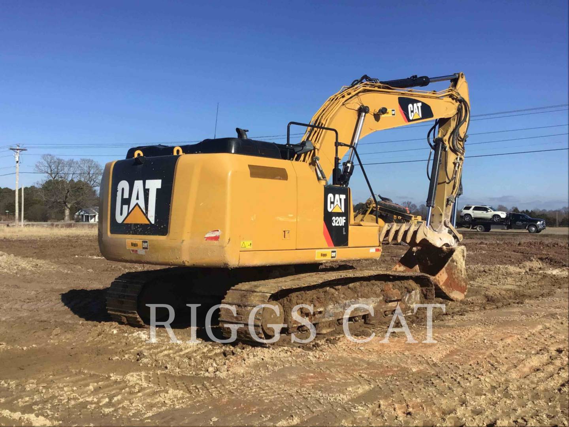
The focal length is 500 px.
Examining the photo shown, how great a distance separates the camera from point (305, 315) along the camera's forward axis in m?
6.60

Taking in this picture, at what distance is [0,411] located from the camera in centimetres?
416

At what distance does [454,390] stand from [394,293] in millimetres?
3050

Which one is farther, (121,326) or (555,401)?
(121,326)

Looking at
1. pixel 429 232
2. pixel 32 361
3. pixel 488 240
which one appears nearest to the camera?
pixel 32 361

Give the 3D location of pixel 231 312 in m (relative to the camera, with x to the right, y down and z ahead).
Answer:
(-0.63, 1.17, 6.00)

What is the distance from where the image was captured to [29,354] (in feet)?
19.8

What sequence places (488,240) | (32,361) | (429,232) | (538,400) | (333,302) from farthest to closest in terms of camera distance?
(488,240)
(429,232)
(333,302)
(32,361)
(538,400)

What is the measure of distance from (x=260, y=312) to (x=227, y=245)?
868 mm

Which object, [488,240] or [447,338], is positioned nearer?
[447,338]

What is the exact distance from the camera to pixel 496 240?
2659cm

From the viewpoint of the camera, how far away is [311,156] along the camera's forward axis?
7.32 m

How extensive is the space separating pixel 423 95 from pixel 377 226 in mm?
3178

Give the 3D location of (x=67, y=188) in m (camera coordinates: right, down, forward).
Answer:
(-30.27, -3.50, 70.25)

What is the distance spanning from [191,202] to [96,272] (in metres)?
8.86

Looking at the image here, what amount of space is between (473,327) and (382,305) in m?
1.36

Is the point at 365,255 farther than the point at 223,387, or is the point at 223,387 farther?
the point at 365,255

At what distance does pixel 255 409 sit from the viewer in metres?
4.27

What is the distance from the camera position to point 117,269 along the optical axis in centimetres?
1411

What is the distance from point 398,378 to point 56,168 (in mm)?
74715

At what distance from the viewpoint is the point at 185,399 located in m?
4.48

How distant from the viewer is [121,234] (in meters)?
6.47

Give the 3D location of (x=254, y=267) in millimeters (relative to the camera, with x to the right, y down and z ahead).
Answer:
(-409, 740, 6914)
